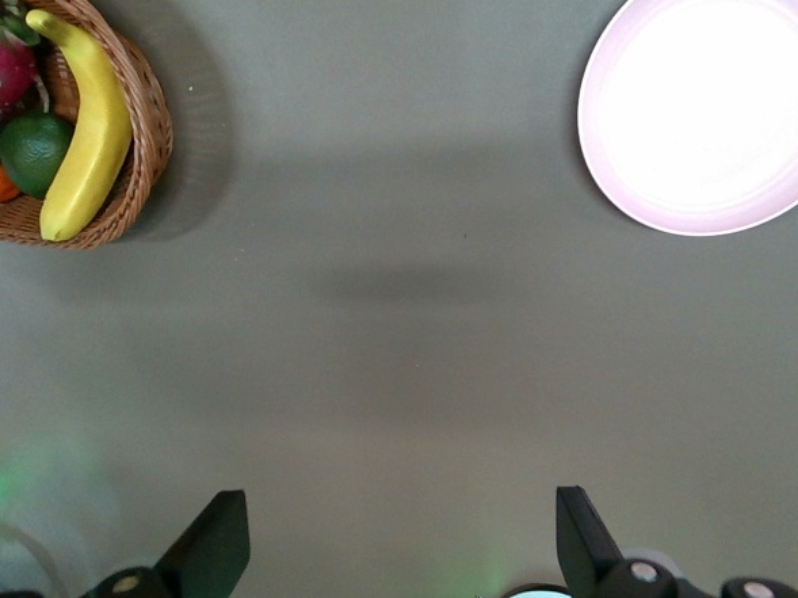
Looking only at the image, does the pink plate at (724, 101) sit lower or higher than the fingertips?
higher

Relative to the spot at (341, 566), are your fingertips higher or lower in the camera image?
higher

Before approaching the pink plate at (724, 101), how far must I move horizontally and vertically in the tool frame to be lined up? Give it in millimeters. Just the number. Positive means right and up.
229, 186

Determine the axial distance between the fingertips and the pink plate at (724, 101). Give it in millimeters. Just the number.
247

